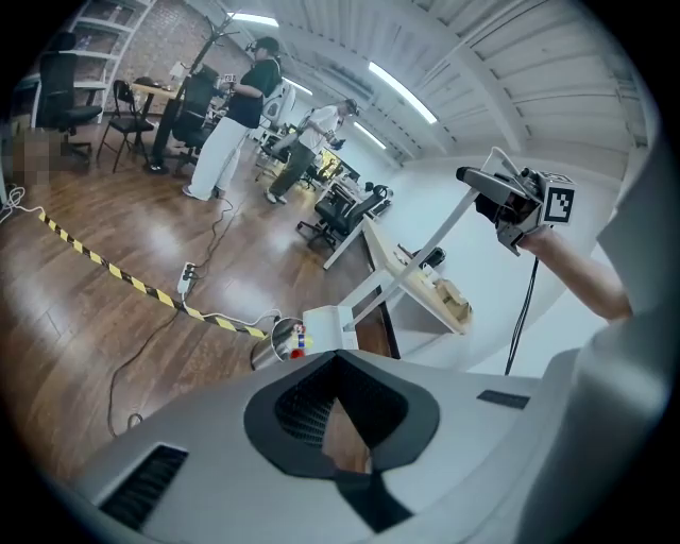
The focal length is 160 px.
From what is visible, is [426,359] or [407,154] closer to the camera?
[426,359]

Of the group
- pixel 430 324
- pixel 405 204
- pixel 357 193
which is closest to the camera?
pixel 430 324

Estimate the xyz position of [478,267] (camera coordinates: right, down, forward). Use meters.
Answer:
(1.327, -0.001, 1.203)

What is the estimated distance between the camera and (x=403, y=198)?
3.472 metres

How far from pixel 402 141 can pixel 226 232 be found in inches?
204.18

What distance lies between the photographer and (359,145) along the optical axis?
4.297 m

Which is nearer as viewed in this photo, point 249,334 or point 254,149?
point 249,334

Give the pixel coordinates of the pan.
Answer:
(338,322)

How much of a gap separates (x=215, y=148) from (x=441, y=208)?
286.4 cm

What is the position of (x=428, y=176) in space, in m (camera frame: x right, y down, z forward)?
(2.005, -1.967, 2.919)

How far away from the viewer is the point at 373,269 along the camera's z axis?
2.832 meters

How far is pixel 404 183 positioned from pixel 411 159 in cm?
131.2

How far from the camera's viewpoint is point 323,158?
4.225m

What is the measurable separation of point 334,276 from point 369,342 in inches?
32.36

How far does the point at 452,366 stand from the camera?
0.965m

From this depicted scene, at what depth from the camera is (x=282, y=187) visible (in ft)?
6.707

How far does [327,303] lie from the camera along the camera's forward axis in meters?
1.462

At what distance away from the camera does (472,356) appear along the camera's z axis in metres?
0.877

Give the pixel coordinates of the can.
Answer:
(274,343)
